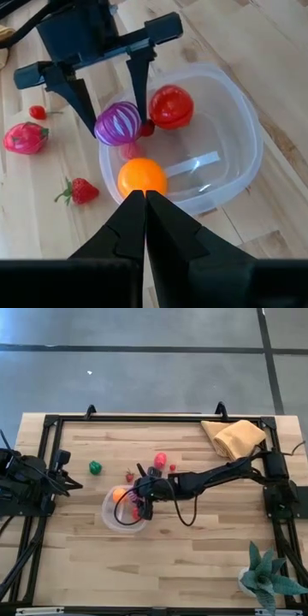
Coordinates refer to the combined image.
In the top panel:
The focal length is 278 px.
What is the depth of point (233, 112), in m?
0.328
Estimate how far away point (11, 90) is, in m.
0.520
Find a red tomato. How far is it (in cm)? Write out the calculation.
Location: (171, 104)
Edges: (171, 85), (171, 129)
Size in pixels = 129 - 85 = 44 px
True size ≈ 5.1 cm
Depth = focal length * true size / size in pixels = 278 * 5.1 / 44 = 32.2 cm
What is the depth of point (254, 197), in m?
0.279
